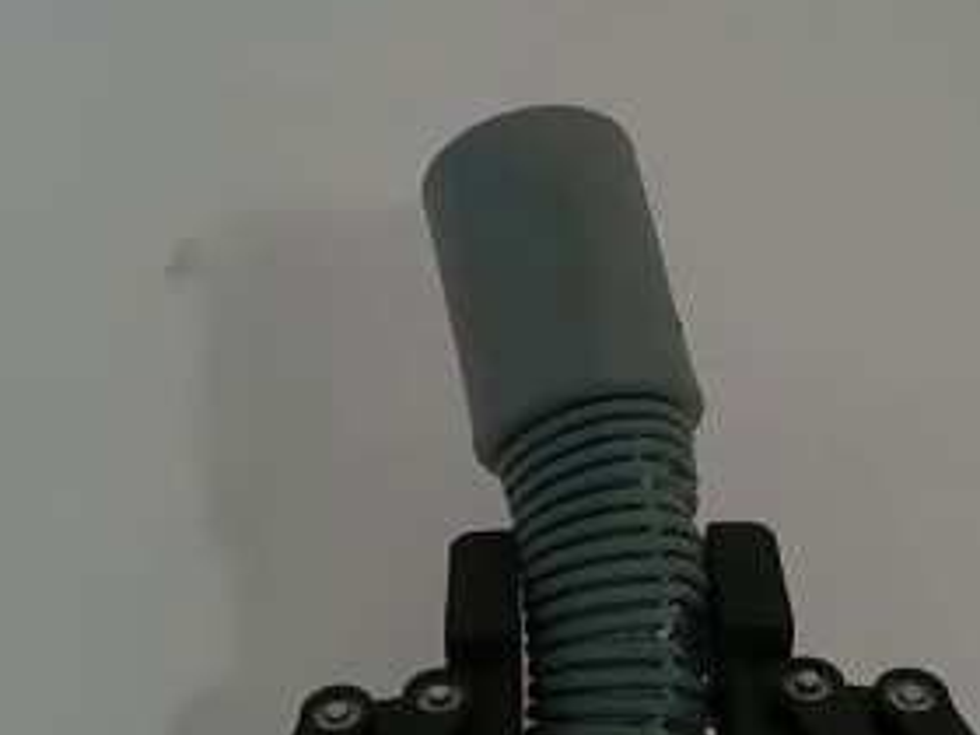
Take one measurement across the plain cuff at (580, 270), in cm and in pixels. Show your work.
Real size ≈ 2.9 cm
Edge pixels: (448, 305), (661, 249)
Apparent size = √((661 − 448)² + (305 − 249)²) = 220 px
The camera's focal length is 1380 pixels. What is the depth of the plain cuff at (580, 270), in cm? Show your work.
Distance from the camera = focal length × real size / apparent size = 1380 × 2.9 / 220 = 18.2 cm
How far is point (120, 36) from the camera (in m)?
0.266
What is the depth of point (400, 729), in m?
0.148
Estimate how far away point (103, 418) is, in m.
0.234
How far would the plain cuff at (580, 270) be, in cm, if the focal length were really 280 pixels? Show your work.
Distance from the camera = focal length × real size / apparent size = 280 × 2.9 / 220 = 3.7 cm
